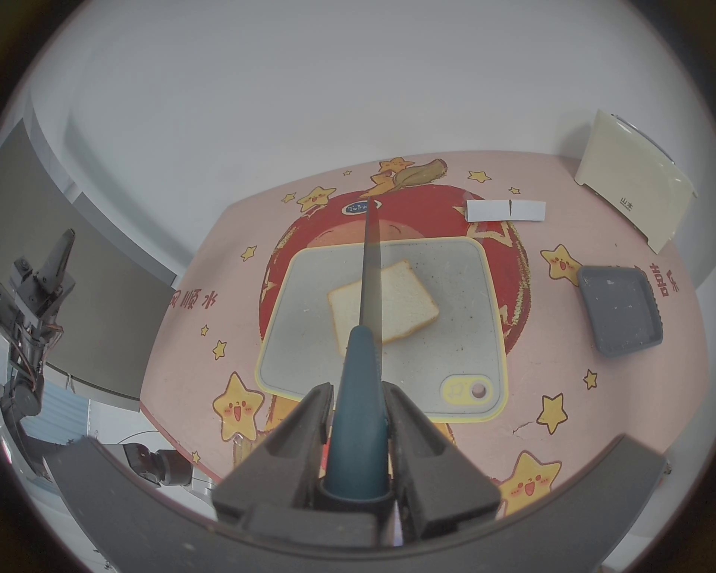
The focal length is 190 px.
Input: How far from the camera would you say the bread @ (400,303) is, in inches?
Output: ~7.4 inches
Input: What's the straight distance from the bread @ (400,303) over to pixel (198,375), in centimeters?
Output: ~30.3 centimeters
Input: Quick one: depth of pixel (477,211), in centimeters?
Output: ~21.6 centimeters
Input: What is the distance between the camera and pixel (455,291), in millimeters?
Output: ~187 millimeters
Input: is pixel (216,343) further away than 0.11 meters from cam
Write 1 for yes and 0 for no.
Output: 1
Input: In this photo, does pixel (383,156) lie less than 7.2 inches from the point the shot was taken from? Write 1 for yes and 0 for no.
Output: 0
